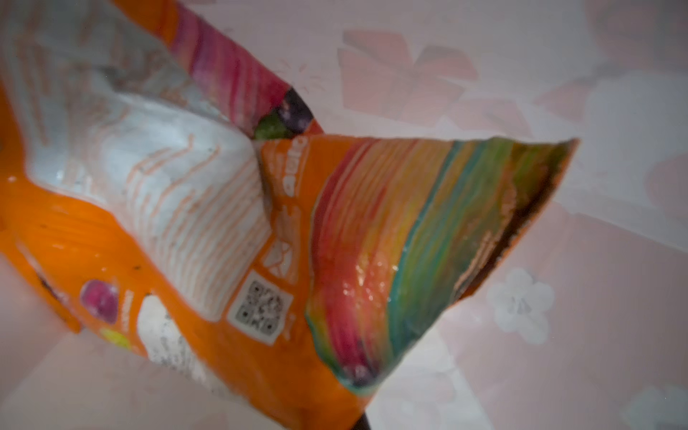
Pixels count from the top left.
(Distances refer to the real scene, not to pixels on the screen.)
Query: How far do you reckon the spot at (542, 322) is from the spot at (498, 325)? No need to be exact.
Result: Roughly 5 centimeters.
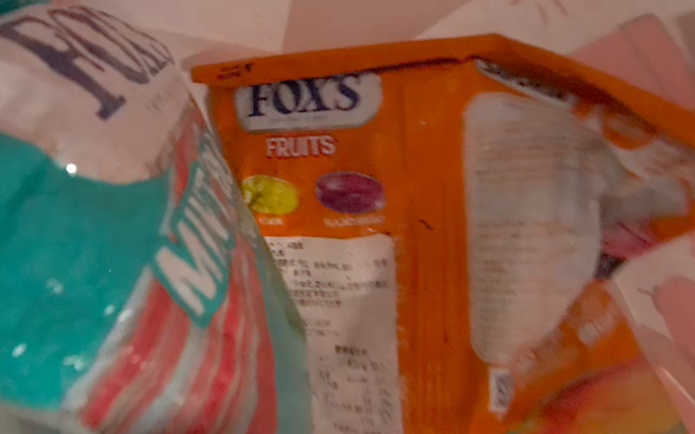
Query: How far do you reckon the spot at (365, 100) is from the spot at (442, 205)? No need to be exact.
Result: Roughly 3 centimeters.
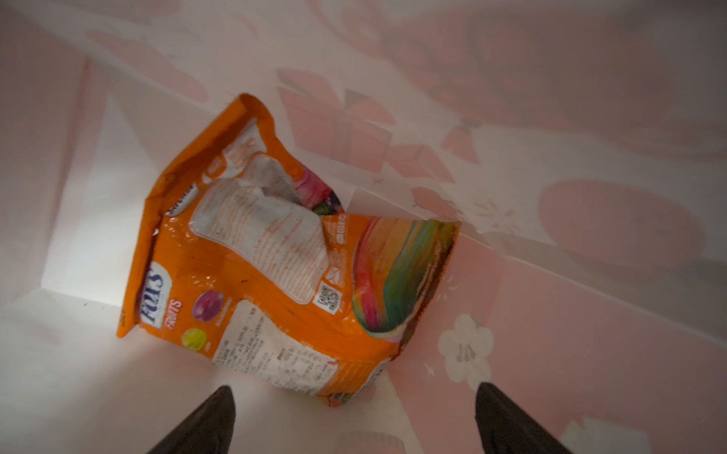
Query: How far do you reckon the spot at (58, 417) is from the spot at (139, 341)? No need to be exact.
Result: Roughly 4 centimeters.
